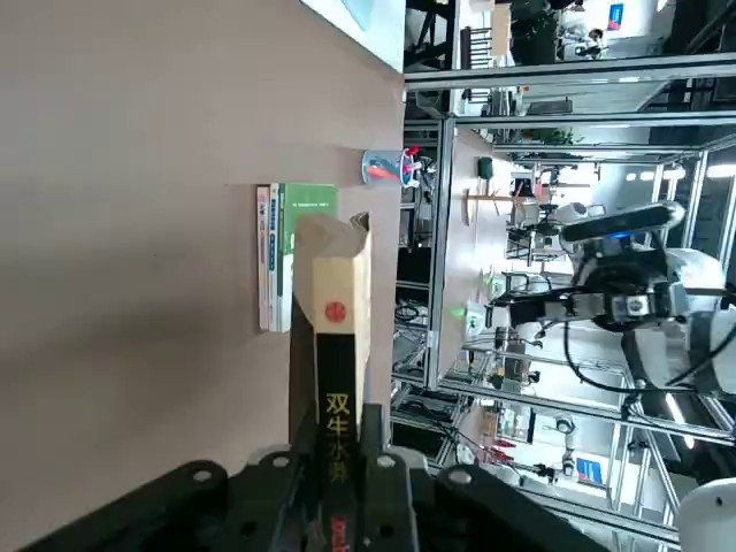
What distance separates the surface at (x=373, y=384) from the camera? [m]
The camera is 1.269 metres from the surface at (x=373, y=384).
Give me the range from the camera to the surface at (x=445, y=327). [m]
Close to 2.115 metres.
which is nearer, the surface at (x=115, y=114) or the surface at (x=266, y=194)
The surface at (x=115, y=114) is in front.
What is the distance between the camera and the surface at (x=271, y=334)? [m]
Depth: 0.770 metres.
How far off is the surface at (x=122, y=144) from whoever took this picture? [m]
0.469 metres from the camera.
